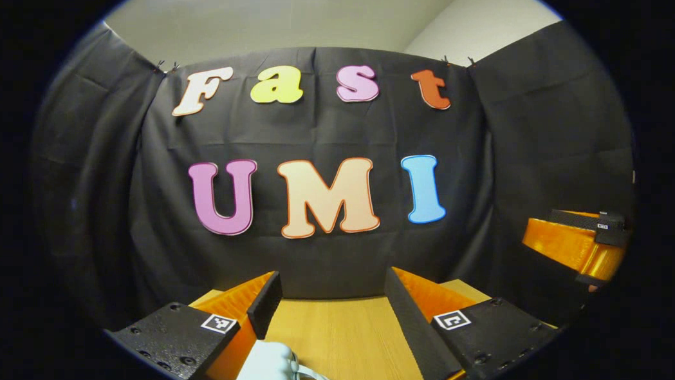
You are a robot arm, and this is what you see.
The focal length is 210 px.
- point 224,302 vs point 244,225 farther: point 244,225
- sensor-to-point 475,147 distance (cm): 75.1
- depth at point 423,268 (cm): 73.1
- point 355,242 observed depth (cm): 71.7
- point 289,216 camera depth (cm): 69.6
